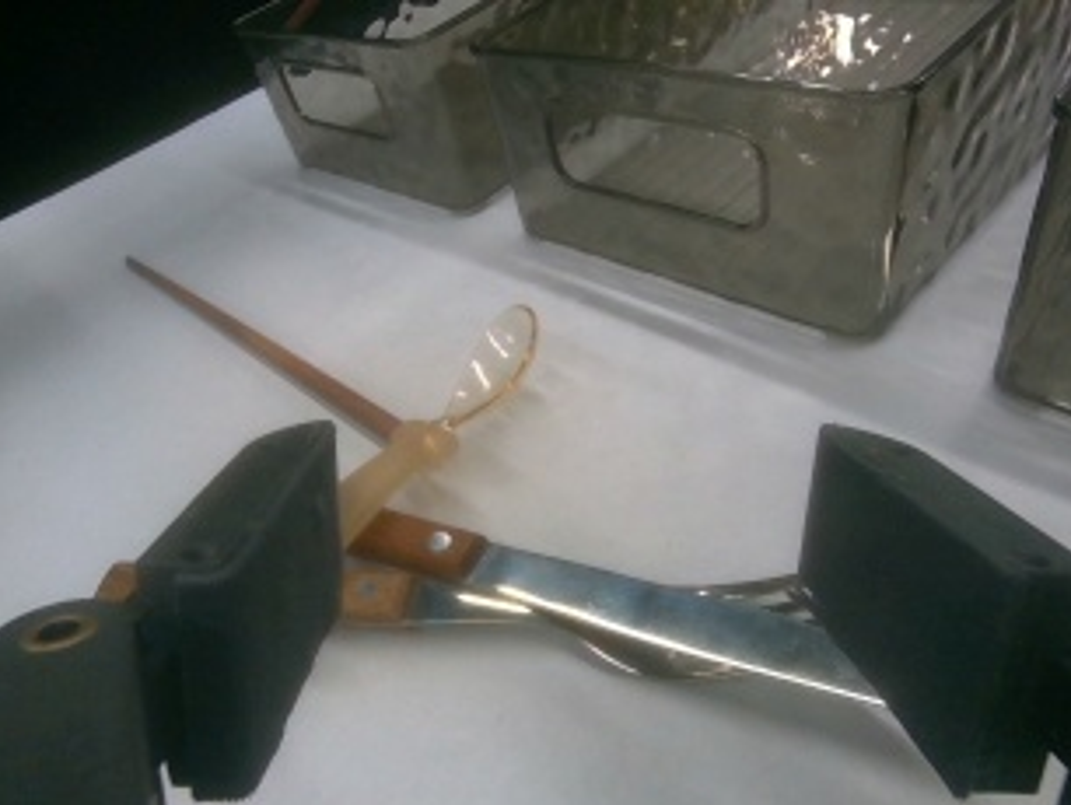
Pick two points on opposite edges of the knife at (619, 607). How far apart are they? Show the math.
True span ≈ 1.3 cm
Opposite edges: (612, 636), (628, 578)
Span in pixels = √((628 − 612)² + (636 − 578)²) = 60 px
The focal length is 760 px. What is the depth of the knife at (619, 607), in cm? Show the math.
Depth = focal length × true span / span in pixels = 760 × 1.3 / 60 = 16.5 cm
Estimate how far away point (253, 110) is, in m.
0.503
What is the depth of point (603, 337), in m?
0.257
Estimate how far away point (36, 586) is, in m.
0.239
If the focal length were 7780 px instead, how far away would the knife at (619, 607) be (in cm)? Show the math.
Depth = focal length × true span / span in pixels = 7780 × 1.3 / 60 = 168.6 cm
